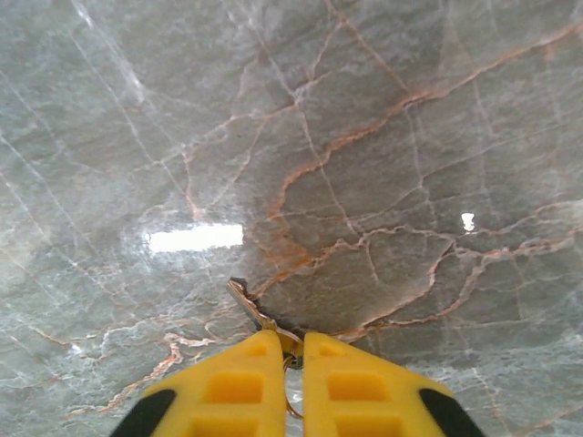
Work out how far pixel (487, 271) is from pixel (70, 119). Answer in inches. Return JSON.
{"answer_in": 3.8}

Can you tell me whether pixel (134, 320) or pixel (30, 105) is closer to the camera? Return JSON.
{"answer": "pixel (30, 105)"}

What distance separates pixel (70, 119) from the camera, in inches? Return JSON.
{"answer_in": 3.0}

What distance is pixel (194, 112) from the camera at, in inches? Return JSON.
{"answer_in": 2.9}

